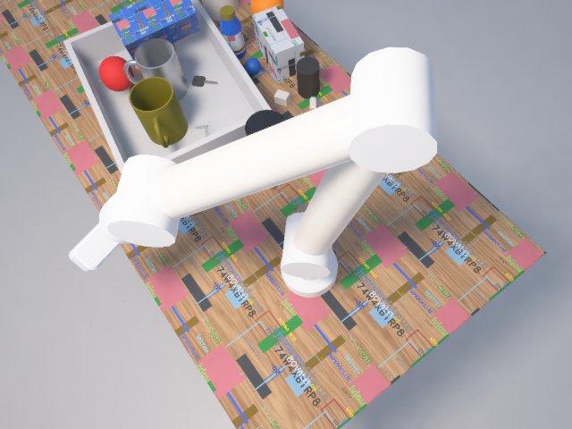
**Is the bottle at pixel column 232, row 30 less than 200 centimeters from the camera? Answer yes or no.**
Yes

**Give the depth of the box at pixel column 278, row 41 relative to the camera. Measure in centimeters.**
Somewhere near 95.2 centimeters.

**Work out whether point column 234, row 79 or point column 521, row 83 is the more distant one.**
The more distant is point column 521, row 83.

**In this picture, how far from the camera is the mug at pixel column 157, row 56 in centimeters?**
97.8 centimeters from the camera.

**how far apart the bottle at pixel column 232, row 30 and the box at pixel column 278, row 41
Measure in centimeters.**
Best guess: 10.3 centimeters.

